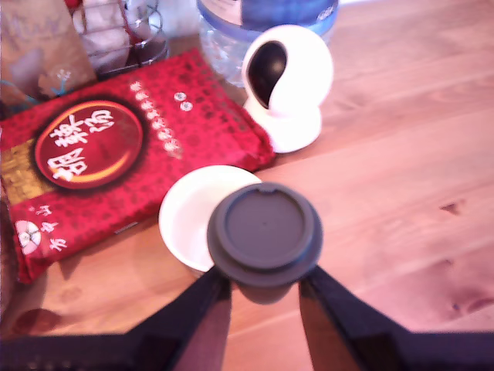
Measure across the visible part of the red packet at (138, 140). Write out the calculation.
Actual size ≈ 20.8 cm
Opposite edges: (9, 205), (227, 97)
Size in pixels = √((227 - 9)² + (205 - 97)²) = 243 px
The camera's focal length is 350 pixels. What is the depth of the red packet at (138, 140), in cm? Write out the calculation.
Distance from the camera = focal length × actual size / size in pixels = 350 × 20.8 / 243 = 30.0 cm
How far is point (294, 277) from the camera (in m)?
0.088
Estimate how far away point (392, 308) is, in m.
0.287
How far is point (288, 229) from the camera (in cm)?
9.3
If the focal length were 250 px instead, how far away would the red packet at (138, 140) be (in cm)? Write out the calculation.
Distance from the camera = focal length × actual size / size in pixels = 250 × 20.8 / 243 = 21.4 cm
